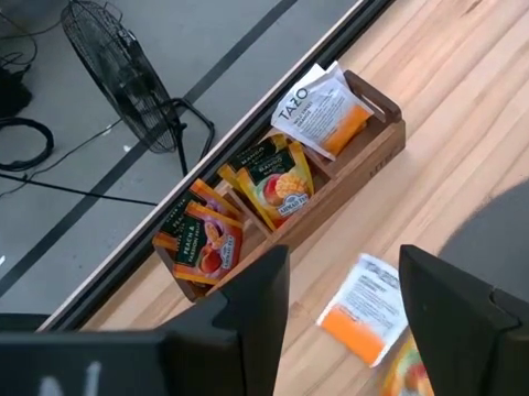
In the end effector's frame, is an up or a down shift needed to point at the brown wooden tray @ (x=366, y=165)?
In gripper coordinates, the vertical direction toward the brown wooden tray @ (x=366, y=165) is down.

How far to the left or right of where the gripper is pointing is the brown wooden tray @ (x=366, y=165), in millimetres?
37 mm to the right to line up with the brown wooden tray @ (x=366, y=165).

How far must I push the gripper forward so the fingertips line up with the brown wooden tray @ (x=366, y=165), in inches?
8.8 in in the pointing direction.

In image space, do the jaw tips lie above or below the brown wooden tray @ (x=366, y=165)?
In the image, the jaw tips are below the brown wooden tray @ (x=366, y=165).

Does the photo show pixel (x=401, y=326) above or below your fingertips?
Pixel (x=401, y=326) appears below the fingertips in the photo.

